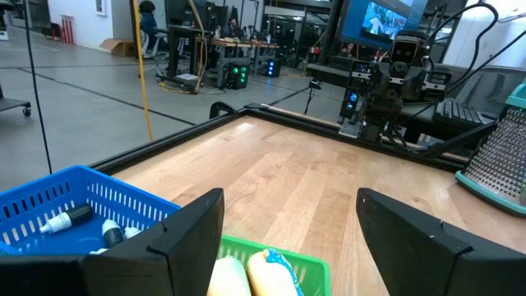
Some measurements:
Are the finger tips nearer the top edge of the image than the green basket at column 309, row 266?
yes
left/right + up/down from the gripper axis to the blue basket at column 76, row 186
left 23 cm, then down 9 cm
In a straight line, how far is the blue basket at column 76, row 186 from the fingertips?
30 cm
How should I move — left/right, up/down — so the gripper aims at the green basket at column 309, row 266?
right 3 cm, then down 12 cm
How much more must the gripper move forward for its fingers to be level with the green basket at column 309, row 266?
9 cm
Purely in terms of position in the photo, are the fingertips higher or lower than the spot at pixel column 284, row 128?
lower
